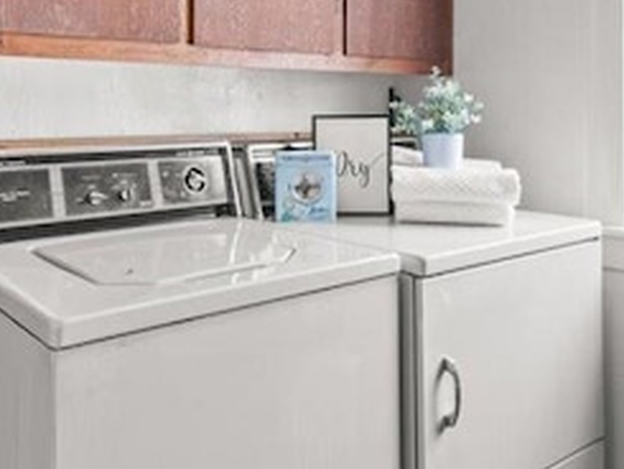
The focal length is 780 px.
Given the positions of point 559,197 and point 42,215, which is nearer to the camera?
point 42,215

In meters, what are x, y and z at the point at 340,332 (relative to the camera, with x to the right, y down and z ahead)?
(0.04, 0.17, 1.45)

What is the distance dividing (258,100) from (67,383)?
4.32ft

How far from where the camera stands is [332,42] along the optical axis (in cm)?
210

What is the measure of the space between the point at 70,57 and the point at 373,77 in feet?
3.93

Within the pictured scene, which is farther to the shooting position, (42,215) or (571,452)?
(571,452)

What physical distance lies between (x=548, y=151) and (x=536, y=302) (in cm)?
61

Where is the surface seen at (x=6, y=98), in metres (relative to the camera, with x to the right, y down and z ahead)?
(-0.73, -0.32, 1.75)

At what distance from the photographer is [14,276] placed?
4.26ft

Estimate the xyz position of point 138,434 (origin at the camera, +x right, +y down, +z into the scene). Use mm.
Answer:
(-263, 296, 1172)

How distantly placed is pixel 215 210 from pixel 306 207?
235 mm

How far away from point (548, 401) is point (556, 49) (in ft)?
3.21

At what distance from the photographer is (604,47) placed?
2173mm

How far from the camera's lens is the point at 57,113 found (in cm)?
184

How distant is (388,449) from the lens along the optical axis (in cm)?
158

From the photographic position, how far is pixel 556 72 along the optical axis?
7.46 feet

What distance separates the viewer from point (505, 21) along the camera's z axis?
235 centimetres

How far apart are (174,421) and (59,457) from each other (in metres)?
0.19

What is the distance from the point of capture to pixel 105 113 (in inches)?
76.1

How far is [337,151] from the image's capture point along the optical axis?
2088mm
